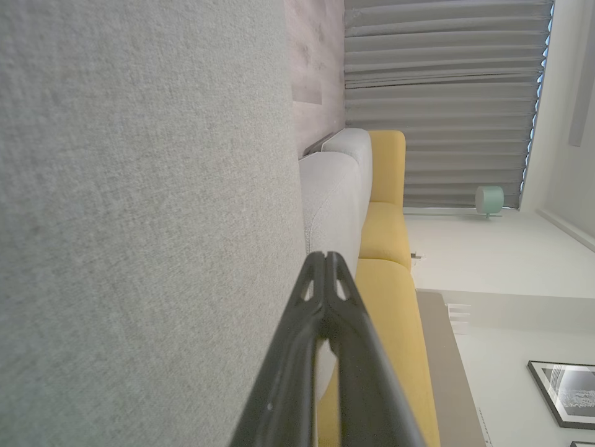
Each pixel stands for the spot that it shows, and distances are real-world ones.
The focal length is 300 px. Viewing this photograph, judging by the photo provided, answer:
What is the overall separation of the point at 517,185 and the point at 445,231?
126.0 cm

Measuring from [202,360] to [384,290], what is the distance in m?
1.352

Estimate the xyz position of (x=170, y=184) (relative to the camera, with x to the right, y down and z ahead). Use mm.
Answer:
(-62, -19, 154)

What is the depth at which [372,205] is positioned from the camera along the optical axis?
2.687 metres

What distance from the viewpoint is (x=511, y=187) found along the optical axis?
3.301m

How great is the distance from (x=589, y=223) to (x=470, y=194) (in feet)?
3.883

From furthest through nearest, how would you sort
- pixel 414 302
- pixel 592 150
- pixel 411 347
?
1. pixel 592 150
2. pixel 414 302
3. pixel 411 347

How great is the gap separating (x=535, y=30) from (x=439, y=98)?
3.469ft

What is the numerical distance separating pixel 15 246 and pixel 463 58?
12.508ft

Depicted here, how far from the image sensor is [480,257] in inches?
90.54

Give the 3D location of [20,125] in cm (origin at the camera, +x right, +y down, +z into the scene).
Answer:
(-8.4, -3.0, 9.6)

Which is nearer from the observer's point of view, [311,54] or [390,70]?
[311,54]

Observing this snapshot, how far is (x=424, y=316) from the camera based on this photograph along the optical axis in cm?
169.3

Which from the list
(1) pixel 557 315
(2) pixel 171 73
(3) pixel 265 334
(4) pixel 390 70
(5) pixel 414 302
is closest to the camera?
(2) pixel 171 73

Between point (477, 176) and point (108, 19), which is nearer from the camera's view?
point (108, 19)

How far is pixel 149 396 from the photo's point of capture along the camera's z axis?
143mm

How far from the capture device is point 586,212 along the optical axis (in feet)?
8.310

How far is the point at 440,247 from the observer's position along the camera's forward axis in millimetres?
2536

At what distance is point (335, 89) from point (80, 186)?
9.720ft

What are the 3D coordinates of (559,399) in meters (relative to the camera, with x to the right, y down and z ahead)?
(1.326, 0.890, 1.345)

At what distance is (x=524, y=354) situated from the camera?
1670 mm

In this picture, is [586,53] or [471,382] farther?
[586,53]

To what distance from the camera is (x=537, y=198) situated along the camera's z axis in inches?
126.78
